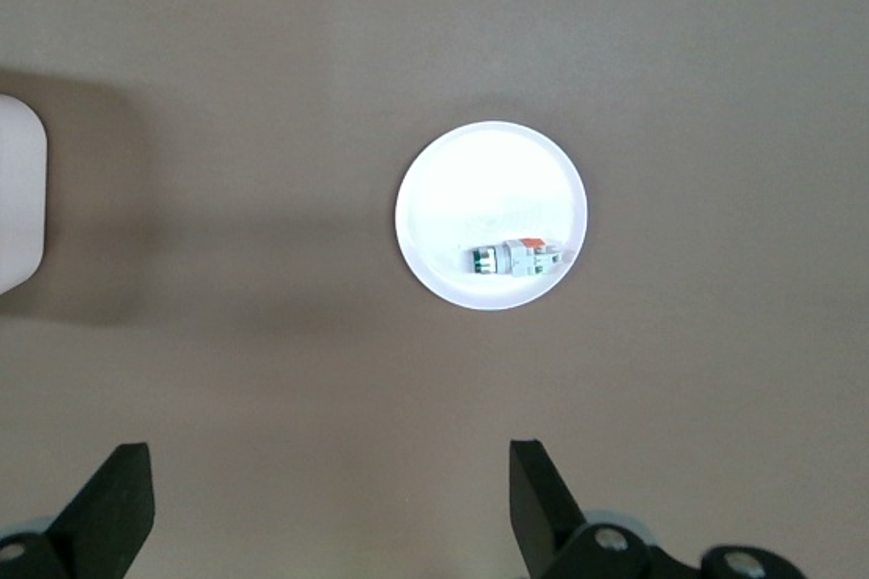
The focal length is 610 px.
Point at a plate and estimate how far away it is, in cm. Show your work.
Position in the image: (494, 181)
Edges: (396, 215), (585, 215)
Apparent span = 585 - 396 = 189 px
Real span ≈ 18.5 cm
Depth = focal length * real span / apparent span = 610 * 18.5 / 189 = 59.7 cm
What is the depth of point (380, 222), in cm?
61.3
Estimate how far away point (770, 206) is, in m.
0.587
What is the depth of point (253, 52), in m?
0.593
